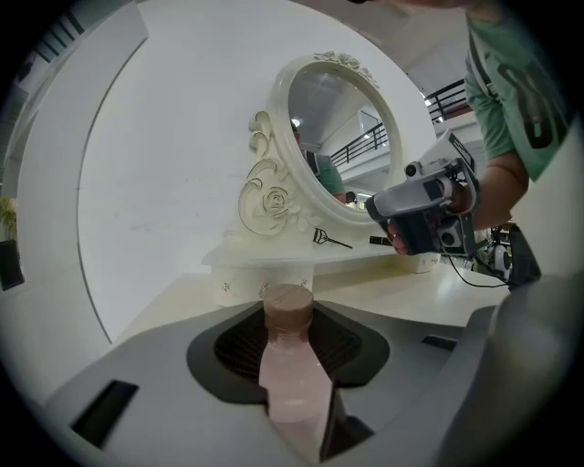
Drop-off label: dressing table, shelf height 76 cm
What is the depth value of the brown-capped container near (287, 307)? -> 8.4 cm
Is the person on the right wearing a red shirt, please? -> No, it's green.
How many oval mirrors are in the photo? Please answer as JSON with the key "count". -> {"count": 1}
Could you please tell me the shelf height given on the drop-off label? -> 76 cm
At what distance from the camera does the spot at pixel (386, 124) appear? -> 42.1 cm
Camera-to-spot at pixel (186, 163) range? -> 26.6 cm
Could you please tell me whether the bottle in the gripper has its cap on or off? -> The bottle has its cap on.
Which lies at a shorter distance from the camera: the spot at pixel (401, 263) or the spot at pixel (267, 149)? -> The spot at pixel (267, 149)
